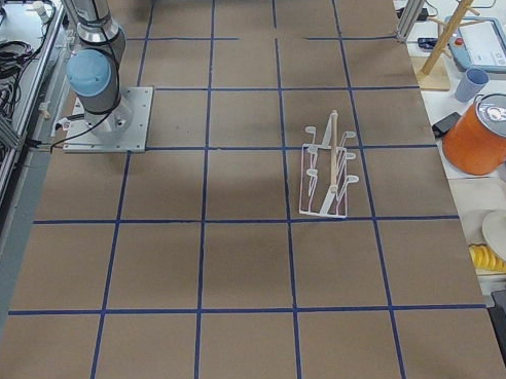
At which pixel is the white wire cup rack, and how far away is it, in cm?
(324, 180), 111.8 cm
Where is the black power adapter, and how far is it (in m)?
(439, 128), 1.254 m
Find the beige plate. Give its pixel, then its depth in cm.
(502, 232), 108.6 cm
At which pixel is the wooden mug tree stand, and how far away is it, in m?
(434, 74), 1.406 m
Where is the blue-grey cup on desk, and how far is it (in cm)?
(474, 80), 130.1 cm
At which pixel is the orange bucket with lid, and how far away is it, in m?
(497, 125), 1.058 m
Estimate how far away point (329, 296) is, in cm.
95.8
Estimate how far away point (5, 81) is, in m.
2.14
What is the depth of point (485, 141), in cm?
107.8
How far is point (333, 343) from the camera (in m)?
0.91
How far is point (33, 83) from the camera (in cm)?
217.5
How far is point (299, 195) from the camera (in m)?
1.09
